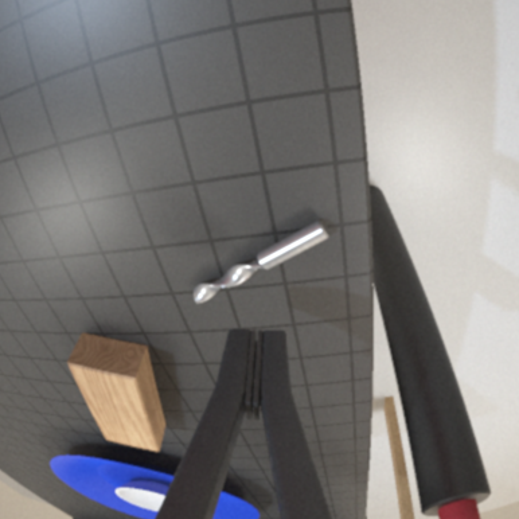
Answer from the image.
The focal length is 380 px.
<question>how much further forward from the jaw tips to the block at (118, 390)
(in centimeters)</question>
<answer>about 0.7 centimeters</answer>
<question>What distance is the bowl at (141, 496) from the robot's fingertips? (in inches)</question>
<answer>about 14.6 inches</answer>
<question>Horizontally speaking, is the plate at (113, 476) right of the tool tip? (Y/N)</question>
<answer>N</answer>
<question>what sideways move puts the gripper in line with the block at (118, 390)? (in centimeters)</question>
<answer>left: 8.2 centimeters</answer>
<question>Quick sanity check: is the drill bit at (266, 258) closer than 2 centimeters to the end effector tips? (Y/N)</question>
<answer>N</answer>
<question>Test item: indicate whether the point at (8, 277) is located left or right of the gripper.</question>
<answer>left</answer>
